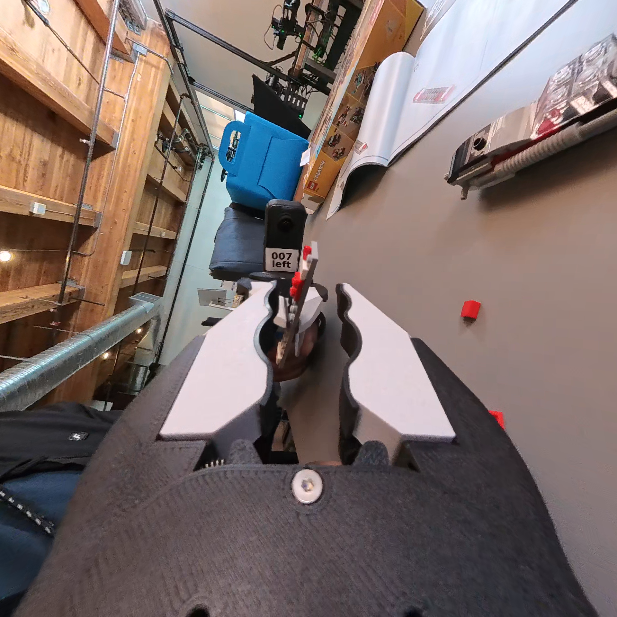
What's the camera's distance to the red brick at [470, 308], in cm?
roughly 12.2 centimetres
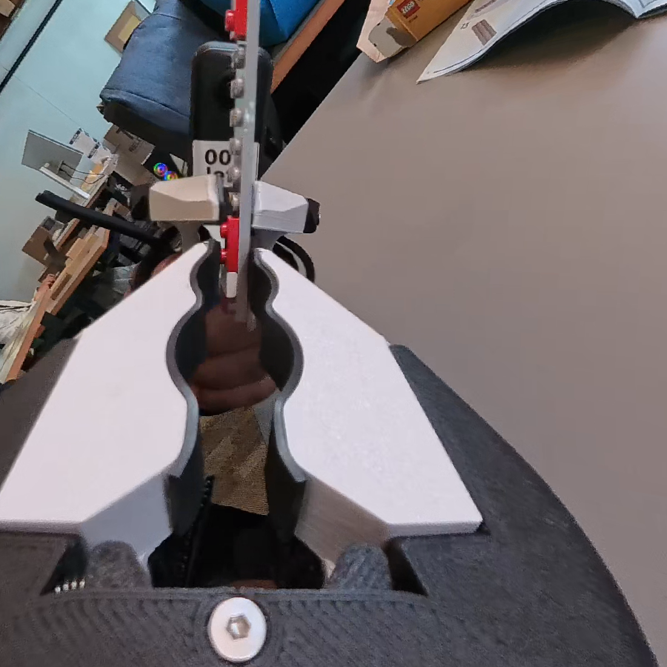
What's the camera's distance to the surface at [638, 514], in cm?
roughly 17.1 centimetres
